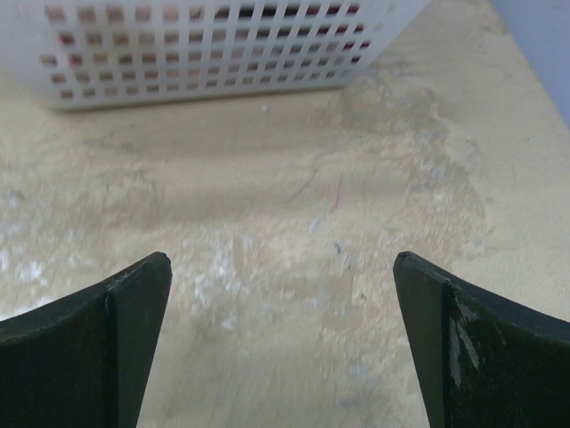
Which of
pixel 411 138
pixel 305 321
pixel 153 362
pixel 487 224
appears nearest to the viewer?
pixel 153 362

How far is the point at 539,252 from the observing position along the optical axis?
22.8 cm

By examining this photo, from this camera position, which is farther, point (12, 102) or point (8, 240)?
point (12, 102)

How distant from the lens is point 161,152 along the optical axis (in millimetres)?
212

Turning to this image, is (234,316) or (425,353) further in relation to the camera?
(234,316)

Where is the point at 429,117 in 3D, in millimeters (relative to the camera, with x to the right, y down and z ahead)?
(100, -67, 267)

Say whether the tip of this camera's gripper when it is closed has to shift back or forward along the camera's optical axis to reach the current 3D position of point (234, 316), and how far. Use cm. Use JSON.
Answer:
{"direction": "forward", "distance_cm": 2.8}

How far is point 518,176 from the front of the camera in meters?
0.256

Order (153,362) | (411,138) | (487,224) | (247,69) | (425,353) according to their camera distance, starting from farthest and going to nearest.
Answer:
(411,138) > (487,224) > (247,69) > (153,362) > (425,353)

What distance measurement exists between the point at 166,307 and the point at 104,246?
4.2 centimetres

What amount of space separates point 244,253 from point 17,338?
0.128 m

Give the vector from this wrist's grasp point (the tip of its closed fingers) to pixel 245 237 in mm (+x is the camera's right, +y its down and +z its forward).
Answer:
(-19, -6, 48)

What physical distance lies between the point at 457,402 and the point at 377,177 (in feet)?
0.503

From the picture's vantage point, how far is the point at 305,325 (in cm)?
18.1

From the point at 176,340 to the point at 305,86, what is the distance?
6.53 inches

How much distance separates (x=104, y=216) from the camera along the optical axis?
189 mm

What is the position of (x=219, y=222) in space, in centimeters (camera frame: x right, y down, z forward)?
(-3.4, 0.4, 19.9)

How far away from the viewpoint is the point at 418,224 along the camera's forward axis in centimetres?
22.2

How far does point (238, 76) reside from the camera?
0.213 meters

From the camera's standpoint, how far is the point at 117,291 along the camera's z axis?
0.103 m

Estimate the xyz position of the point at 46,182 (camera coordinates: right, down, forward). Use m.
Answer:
(-0.118, -0.016, 0.191)

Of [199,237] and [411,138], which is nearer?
[199,237]

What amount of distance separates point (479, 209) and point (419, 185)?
0.131 ft

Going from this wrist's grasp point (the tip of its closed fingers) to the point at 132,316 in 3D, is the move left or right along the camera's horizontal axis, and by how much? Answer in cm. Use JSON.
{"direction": "left", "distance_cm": 4.3}

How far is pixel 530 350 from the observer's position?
6.7cm

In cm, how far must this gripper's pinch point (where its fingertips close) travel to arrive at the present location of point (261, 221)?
5.7

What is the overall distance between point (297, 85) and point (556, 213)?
185 millimetres
